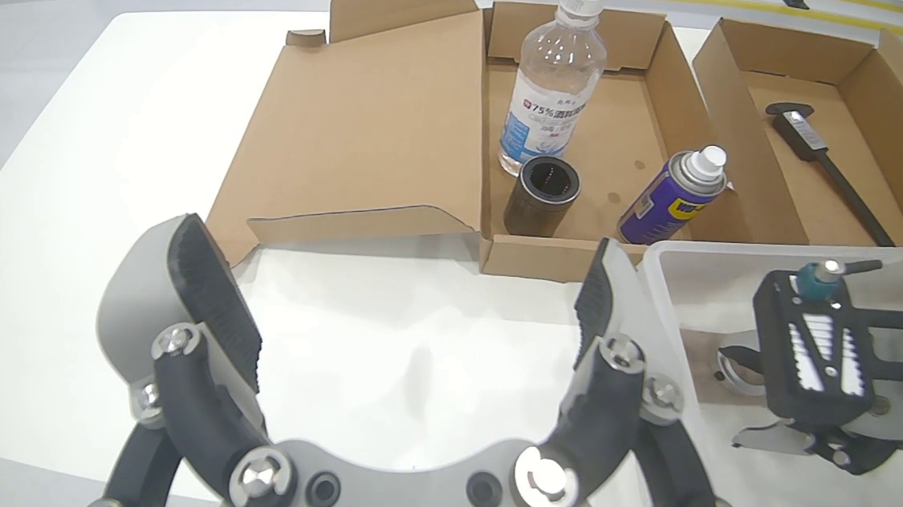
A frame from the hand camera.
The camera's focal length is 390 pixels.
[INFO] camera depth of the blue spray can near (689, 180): 28.1 cm
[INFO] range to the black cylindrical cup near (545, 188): 34.0 cm
